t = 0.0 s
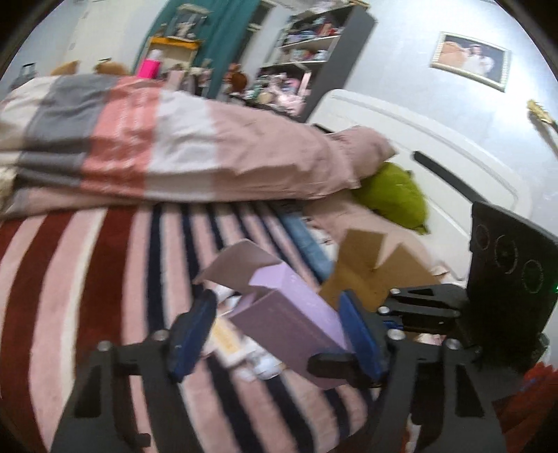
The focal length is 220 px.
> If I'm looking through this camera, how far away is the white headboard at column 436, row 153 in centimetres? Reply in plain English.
Its depth is about 70 centimetres.
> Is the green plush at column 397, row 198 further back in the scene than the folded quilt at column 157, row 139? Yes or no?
Yes.
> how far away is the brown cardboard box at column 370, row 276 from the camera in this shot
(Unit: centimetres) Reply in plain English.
About 38 centimetres from the camera.
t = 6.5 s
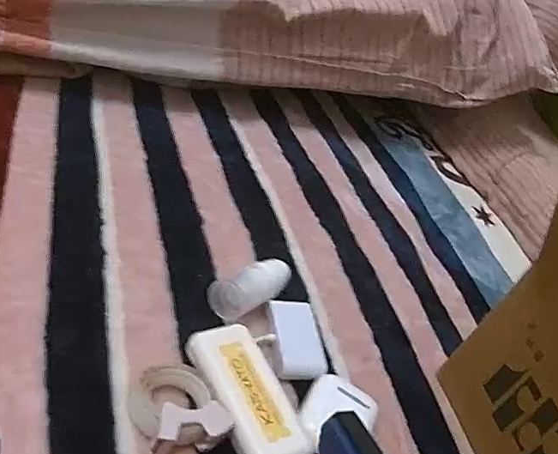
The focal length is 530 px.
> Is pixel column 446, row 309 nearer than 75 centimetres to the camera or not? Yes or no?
Yes.
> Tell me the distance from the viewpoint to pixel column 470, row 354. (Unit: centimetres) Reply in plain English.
Roughly 32 centimetres from the viewpoint.
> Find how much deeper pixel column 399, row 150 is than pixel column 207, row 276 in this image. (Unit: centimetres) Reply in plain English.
Close to 31 centimetres.
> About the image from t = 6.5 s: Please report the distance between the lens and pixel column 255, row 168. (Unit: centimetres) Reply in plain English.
It's about 45 centimetres away.
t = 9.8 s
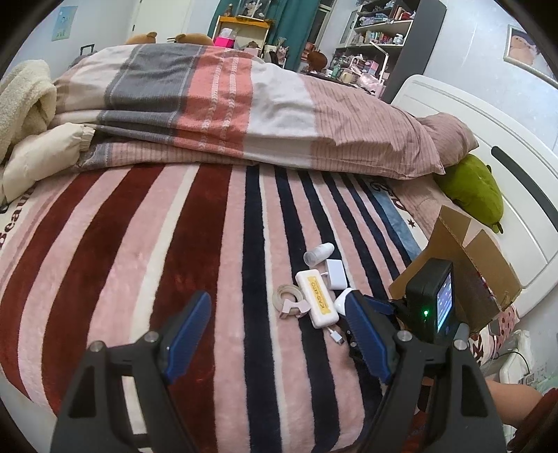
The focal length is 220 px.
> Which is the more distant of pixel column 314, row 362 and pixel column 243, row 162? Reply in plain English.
Pixel column 243, row 162, it's more distant.
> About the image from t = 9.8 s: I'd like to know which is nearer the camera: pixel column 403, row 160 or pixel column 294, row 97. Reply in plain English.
Pixel column 294, row 97 is in front.
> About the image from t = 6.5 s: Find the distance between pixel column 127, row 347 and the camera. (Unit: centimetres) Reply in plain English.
25 centimetres, roughly.
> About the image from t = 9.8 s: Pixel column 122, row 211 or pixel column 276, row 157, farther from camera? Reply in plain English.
The farther one is pixel column 276, row 157.
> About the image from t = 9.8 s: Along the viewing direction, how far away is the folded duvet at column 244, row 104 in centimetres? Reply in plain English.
About 42 centimetres from the camera.
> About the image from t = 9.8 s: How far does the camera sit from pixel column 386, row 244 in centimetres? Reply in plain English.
Somewhere near 42 centimetres.
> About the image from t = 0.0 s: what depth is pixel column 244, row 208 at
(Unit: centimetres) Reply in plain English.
Maybe 59 centimetres.
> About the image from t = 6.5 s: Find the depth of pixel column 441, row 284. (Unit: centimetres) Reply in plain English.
Depth: 44 centimetres.
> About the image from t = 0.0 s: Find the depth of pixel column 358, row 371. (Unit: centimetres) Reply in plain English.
Somewhere near 9 centimetres.
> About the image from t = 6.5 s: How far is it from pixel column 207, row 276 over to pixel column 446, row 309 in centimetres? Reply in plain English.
Just about 21 centimetres.
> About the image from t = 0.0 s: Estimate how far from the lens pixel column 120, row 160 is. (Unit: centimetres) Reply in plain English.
Its depth is about 34 centimetres.
